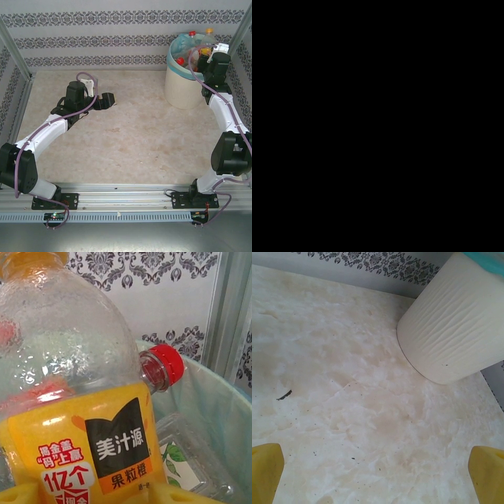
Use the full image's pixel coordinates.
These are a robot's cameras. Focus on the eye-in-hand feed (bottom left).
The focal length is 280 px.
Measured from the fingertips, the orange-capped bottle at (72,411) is 3.2 cm away.
